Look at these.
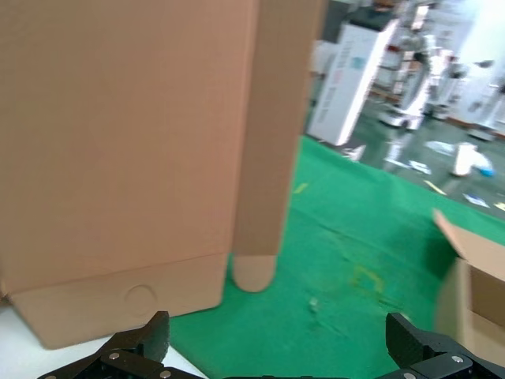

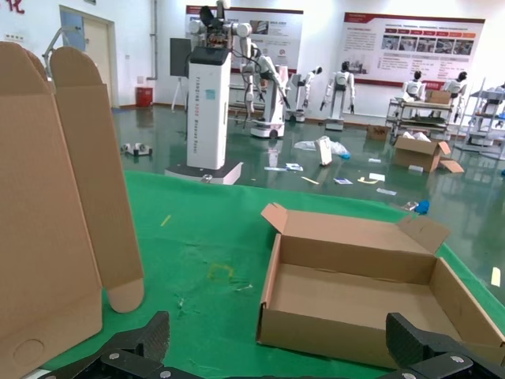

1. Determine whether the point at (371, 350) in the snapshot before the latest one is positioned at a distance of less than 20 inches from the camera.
Yep
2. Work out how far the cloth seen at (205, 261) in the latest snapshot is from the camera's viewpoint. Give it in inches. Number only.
19.3
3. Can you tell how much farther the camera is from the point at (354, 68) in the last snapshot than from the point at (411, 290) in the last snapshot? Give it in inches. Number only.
204.0
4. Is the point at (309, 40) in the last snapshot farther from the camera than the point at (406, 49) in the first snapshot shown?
Yep
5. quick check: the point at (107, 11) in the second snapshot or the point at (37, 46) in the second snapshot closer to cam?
point at (37, 46) in the second snapshot
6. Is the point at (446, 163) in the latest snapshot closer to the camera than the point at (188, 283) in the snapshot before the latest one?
Nope
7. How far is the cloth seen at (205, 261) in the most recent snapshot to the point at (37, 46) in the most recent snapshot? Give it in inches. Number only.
207.4
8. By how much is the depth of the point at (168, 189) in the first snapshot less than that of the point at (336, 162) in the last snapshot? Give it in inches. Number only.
145.8
